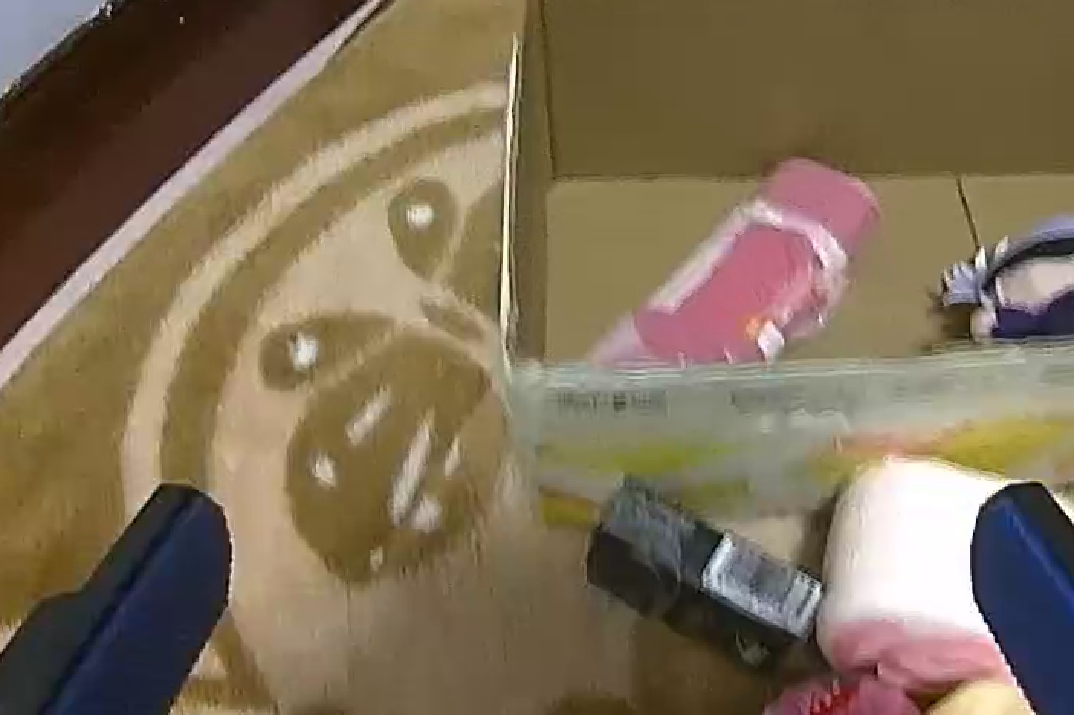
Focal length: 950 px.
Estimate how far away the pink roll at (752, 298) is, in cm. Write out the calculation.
Physical size ~ 4.7 cm
Edges: (699, 243), (793, 340)
Size in pixels = sqrt((793 - 699)**2 + (340 - 243)**2) = 135 px
Distance = focal length * physical size / size in pixels = 950 * 4.7 / 135 = 33.1 cm
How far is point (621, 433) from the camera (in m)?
0.227
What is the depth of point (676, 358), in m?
0.295
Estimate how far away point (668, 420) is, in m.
0.221
